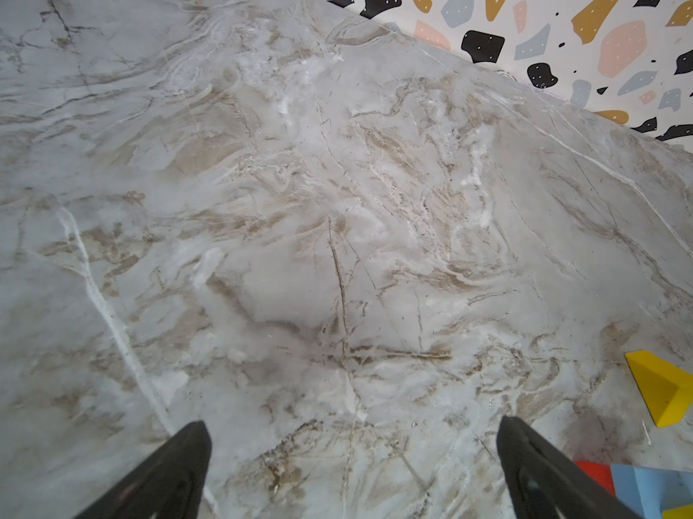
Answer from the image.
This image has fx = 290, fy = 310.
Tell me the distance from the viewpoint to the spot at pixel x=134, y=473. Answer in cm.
approximately 7.2 centimetres
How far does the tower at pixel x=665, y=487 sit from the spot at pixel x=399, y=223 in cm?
approximately 23.5 centimetres
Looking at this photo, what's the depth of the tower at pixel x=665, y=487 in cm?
approximately 16.5 centimetres
